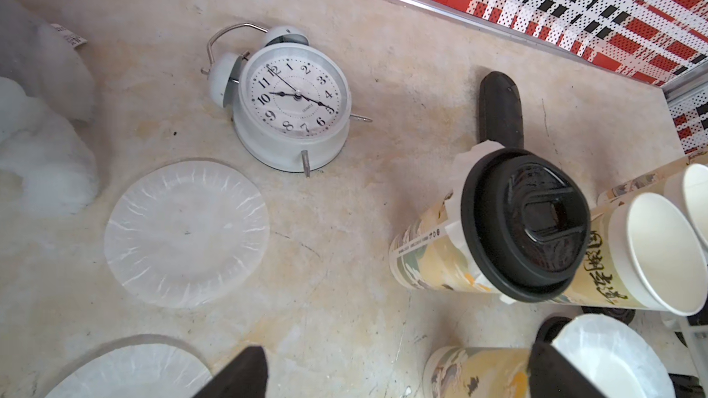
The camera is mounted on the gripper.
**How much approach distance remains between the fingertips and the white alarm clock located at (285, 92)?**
Roughly 25.0 cm ahead of the tips.

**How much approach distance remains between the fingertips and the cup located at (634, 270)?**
Roughly 11.6 cm ahead of the tips.

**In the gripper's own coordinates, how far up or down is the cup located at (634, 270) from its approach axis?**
Move 7.0 cm down.

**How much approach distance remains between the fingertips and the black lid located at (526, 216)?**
Roughly 9.5 cm ahead of the tips.

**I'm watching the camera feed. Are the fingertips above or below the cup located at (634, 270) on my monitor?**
The fingertips appear below the cup located at (634, 270) in the shot.

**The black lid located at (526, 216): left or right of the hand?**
Hmm, right.

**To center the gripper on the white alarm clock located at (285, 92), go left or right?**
Left, I think.

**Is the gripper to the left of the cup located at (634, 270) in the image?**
Yep.

